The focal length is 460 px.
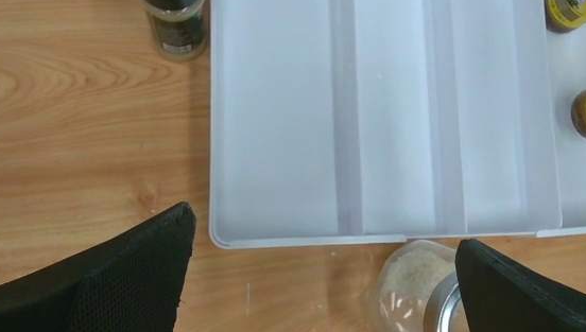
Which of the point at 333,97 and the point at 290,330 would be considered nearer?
the point at 290,330

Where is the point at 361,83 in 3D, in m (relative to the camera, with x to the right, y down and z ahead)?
(0.055, -0.066, 0.367)

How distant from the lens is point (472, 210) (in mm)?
367

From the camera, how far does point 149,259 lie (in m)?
0.117

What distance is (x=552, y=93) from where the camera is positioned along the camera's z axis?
1.310 ft

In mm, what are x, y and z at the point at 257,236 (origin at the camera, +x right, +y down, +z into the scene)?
(-25, 51, 336)

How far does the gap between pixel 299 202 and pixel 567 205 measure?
239mm

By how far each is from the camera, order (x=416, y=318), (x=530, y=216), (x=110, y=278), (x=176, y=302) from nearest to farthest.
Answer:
(x=110, y=278) < (x=176, y=302) < (x=416, y=318) < (x=530, y=216)

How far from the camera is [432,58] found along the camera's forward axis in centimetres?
38.1

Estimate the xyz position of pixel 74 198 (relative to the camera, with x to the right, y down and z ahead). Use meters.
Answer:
(-0.149, 0.023, 0.323)

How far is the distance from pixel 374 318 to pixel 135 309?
0.225m

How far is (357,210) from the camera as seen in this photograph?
1.133ft

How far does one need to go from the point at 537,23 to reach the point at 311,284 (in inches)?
11.23

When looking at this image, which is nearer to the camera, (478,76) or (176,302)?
(176,302)

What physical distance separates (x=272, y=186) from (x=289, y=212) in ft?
0.077

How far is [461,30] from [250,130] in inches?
8.03

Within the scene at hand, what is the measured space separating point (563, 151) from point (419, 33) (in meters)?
0.166

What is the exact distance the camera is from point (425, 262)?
0.281 meters

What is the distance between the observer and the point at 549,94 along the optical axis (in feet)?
1.182

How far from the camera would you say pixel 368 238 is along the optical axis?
310 mm

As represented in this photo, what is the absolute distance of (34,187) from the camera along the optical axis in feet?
1.049

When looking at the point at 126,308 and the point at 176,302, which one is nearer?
the point at 126,308

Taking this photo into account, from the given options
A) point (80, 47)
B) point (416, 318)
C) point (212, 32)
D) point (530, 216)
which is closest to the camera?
point (416, 318)
